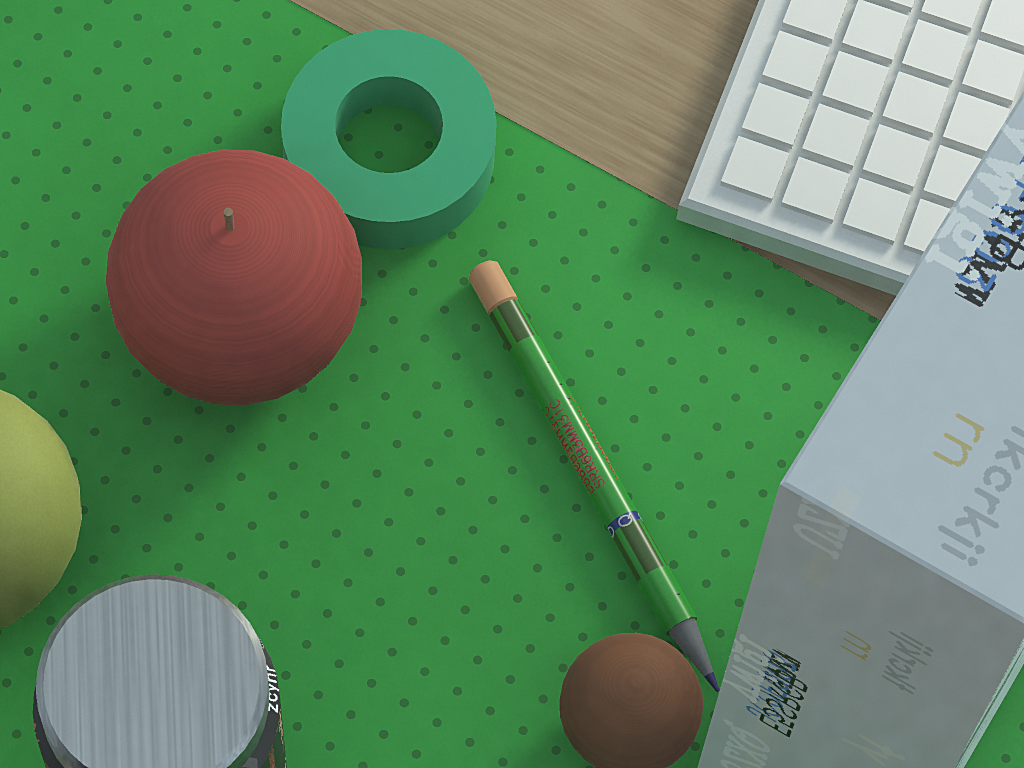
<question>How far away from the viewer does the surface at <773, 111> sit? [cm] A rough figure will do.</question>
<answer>104</answer>
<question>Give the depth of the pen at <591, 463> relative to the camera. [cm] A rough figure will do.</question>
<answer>101</answer>
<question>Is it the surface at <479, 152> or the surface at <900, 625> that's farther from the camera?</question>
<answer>surface at <479, 152></answer>
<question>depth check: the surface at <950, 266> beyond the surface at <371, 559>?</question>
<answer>No.</answer>
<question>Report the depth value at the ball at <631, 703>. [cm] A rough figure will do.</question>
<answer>95</answer>
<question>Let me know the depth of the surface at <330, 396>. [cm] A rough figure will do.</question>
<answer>102</answer>
